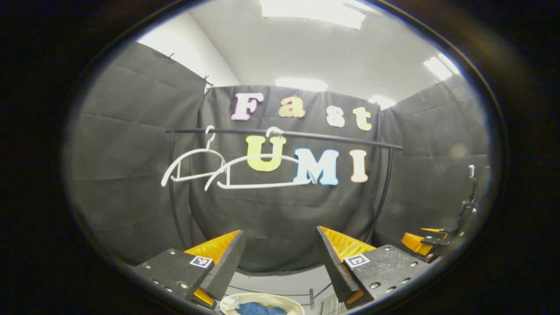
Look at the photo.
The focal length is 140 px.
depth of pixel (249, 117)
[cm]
Roughly 119.5cm.
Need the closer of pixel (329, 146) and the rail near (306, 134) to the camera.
The rail near (306, 134) is the nearer one.
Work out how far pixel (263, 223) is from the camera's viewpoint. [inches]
Pixel (263, 223) sits about 40.2in away.
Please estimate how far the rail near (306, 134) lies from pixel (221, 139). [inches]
It's about 37.1in.
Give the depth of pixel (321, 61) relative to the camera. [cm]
The depth is 183.6cm.
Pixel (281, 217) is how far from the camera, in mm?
Looks like 1023mm.
